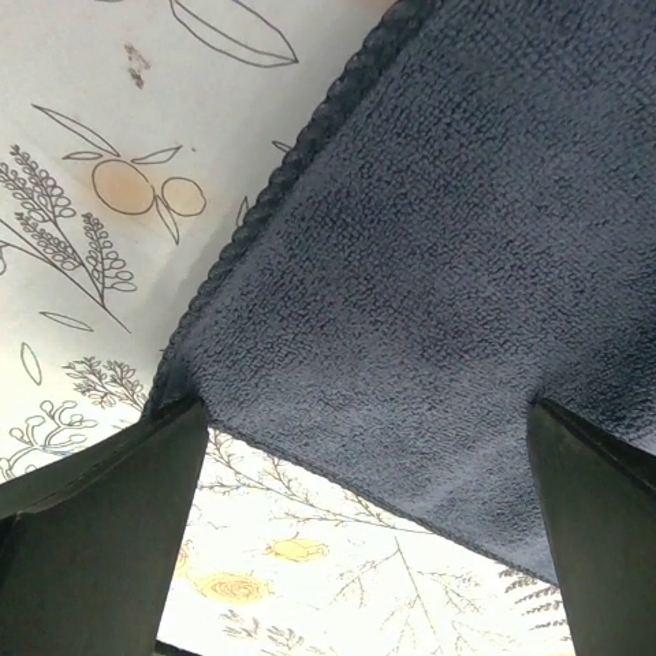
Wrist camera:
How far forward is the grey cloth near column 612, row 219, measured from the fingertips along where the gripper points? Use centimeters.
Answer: 1.1
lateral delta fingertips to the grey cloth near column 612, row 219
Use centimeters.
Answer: right by 4.9
